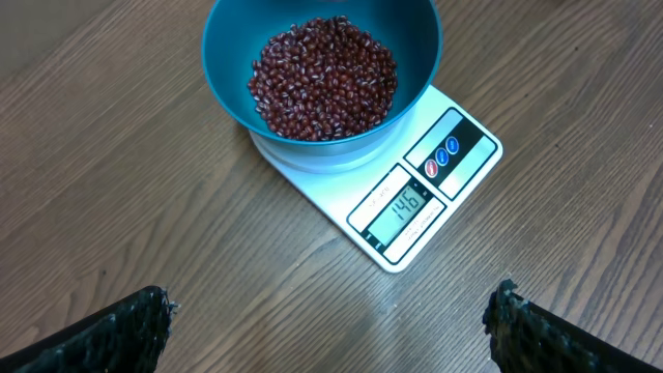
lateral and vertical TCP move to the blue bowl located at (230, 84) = left by 79 mm, up by 30 mm
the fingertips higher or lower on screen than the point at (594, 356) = higher
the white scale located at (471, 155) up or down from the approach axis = down
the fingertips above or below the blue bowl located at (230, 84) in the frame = below
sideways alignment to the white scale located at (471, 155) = right by 120 mm
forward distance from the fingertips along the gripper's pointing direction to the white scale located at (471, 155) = 202 mm
